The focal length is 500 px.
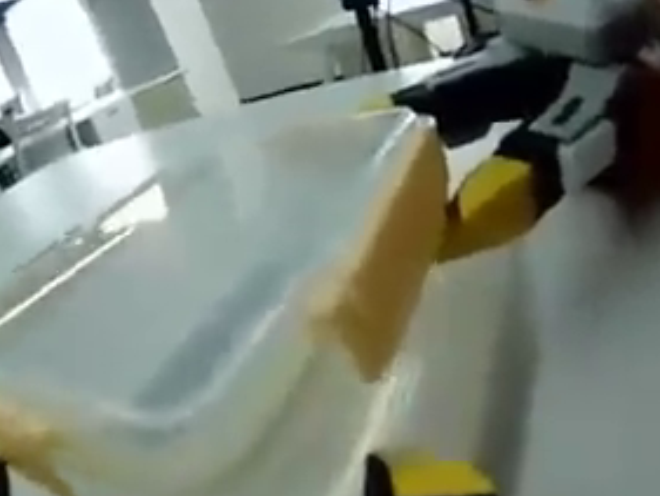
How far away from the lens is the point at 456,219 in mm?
182

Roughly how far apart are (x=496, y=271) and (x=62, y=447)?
0.694 ft

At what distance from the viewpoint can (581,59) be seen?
8.09 inches

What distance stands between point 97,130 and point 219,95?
1875 mm

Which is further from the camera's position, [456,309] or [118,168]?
[118,168]

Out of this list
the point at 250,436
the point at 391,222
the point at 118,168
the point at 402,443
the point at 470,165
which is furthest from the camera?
the point at 118,168

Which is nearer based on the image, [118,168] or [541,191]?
[541,191]

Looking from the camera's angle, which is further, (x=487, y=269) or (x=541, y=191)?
(x=487, y=269)

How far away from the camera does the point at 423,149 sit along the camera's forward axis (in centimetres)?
17.1

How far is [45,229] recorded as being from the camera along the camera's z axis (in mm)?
567

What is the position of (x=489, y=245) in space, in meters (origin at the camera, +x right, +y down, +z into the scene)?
(0.063, -0.001, 0.187)

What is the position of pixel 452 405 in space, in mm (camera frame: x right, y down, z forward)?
(49, 58, 177)

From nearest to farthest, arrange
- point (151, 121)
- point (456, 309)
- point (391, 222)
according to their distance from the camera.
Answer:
point (391, 222)
point (456, 309)
point (151, 121)

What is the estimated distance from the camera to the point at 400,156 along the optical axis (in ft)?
0.527

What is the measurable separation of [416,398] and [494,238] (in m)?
0.067

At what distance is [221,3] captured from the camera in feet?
15.226

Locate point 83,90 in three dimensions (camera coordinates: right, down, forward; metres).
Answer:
(-2.747, -1.838, 4.953)

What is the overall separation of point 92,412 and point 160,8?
14.831ft

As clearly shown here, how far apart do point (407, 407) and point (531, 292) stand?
0.084 m

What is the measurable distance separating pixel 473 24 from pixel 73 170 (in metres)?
1.350

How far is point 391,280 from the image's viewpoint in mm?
126

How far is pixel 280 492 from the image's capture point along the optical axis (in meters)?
0.160

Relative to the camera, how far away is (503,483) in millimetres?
141
